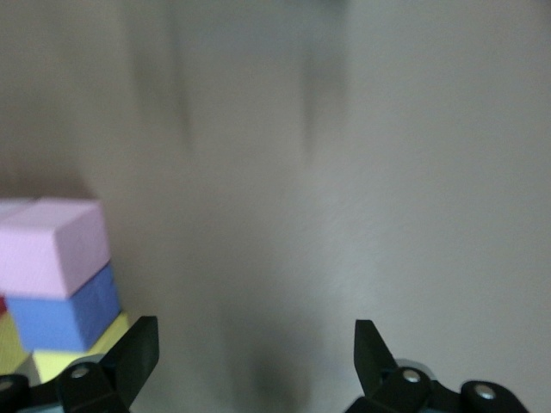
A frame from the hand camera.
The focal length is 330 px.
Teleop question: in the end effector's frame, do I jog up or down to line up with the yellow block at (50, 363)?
down

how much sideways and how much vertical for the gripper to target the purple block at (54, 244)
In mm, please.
left 161, up 28

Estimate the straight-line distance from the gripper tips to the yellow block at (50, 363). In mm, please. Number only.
265

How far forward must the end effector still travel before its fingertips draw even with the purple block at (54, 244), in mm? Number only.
92

